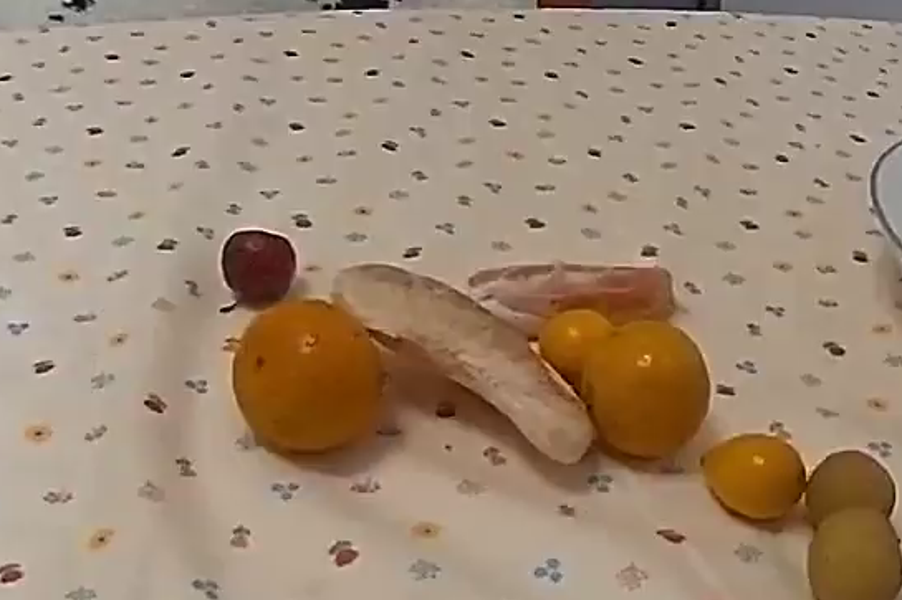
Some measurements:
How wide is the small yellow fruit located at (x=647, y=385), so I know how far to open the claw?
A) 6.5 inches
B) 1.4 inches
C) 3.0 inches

B)

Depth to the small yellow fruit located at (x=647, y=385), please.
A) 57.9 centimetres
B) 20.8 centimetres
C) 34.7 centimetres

C)

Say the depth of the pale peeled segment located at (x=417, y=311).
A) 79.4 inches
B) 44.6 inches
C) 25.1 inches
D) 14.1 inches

D)

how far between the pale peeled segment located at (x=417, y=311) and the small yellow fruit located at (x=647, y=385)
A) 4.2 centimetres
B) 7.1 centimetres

B)

